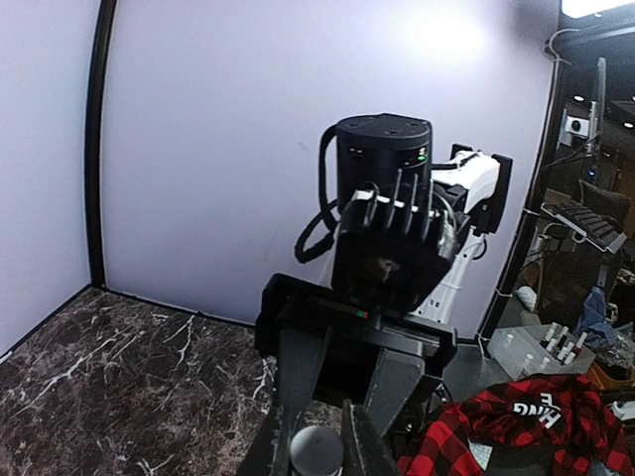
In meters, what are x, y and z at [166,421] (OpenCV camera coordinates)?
(-0.222, 0.283, 0.445)

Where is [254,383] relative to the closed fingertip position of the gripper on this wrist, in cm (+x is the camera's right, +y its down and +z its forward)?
(-10.1, 20.3, 47.6)

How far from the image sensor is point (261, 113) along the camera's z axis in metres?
0.647

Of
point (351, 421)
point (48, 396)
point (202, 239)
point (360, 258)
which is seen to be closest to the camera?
point (351, 421)

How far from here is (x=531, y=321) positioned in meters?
1.091

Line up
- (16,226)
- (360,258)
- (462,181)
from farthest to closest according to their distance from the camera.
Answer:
(16,226) → (462,181) → (360,258)

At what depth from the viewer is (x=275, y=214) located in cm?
71.3

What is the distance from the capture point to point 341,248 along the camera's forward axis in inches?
4.06

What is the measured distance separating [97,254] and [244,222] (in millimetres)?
429

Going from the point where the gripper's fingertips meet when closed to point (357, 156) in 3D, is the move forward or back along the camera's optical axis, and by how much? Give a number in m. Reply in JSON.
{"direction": "forward", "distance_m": 0.092}

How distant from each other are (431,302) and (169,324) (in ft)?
1.734

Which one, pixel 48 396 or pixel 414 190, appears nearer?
pixel 414 190

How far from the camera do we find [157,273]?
0.798 m

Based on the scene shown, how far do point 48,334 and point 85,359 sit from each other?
12.5 cm

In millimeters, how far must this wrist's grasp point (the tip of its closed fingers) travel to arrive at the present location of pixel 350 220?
60

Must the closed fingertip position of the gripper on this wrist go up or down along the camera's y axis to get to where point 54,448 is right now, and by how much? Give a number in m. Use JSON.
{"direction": "down", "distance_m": 0.248}

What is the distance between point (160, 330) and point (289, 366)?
0.614m

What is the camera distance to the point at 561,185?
1.961 ft

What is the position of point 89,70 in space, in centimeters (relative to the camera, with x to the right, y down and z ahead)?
(-51.2, -39.3, 61.3)

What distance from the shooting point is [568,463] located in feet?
1.288

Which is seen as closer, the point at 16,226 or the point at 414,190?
the point at 414,190

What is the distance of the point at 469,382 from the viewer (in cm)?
63.0

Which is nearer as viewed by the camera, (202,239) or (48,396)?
(48,396)

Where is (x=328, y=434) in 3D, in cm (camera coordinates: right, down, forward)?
(0.5, 5.4, 8.3)

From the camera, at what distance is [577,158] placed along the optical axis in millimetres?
542

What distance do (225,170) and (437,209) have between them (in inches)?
25.46

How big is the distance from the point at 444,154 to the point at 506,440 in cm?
55.6
